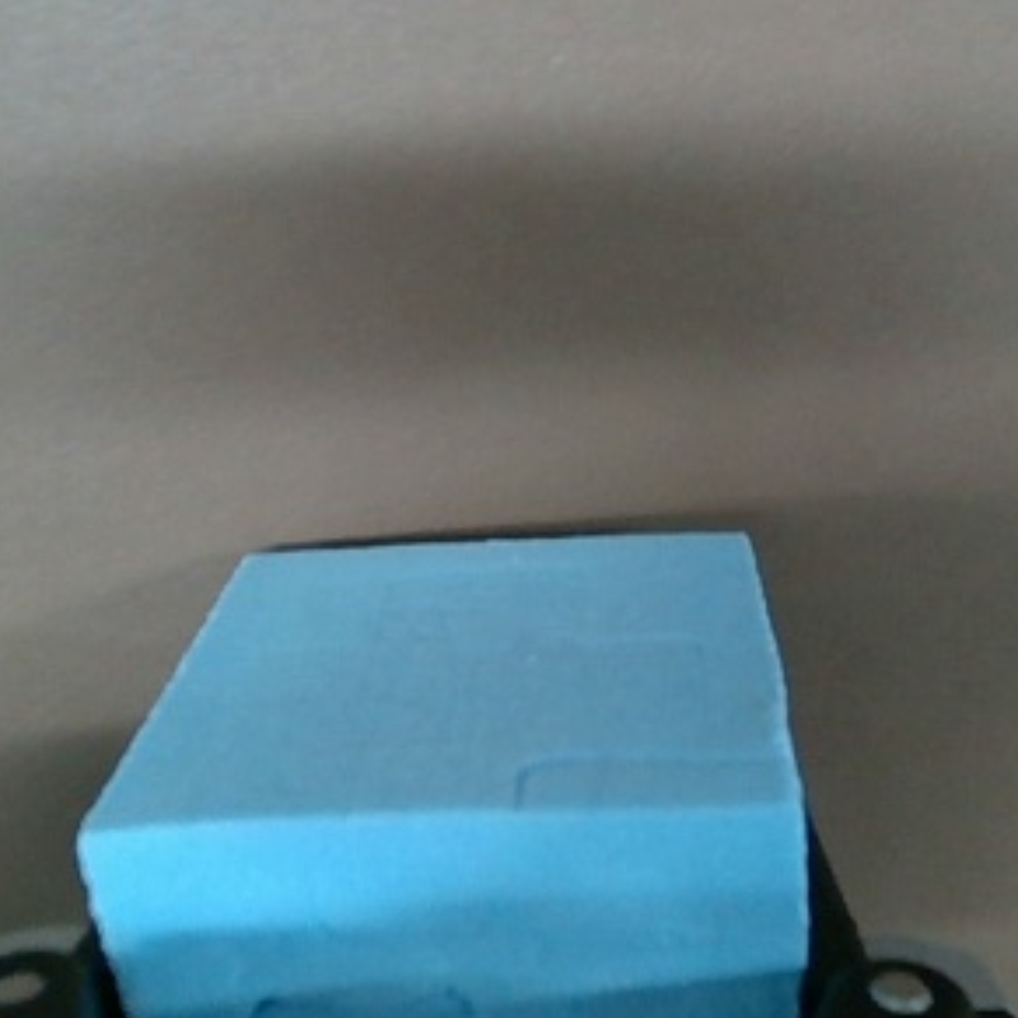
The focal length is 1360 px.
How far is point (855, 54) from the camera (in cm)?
16.3
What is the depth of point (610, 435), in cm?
17.1
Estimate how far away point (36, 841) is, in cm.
17.6
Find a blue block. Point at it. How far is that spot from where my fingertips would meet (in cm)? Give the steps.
Where the fingertips would meet: at (496, 856), depth: about 16.4 cm
Blue block: at (442, 851), depth: about 11.3 cm
Ahead = object depth - fingertip depth = 11.3 - 16.4 = -5.1 cm
Right of the fingertips: about -0.1 cm
Down from the fingertips: about -2.0 cm
Distance = sqrt(ahead^2 + right^2 + down^2) = sqrt((-5.1)^2 + (-0.1)^2 + (-2.0)^2) = 5.5 cm
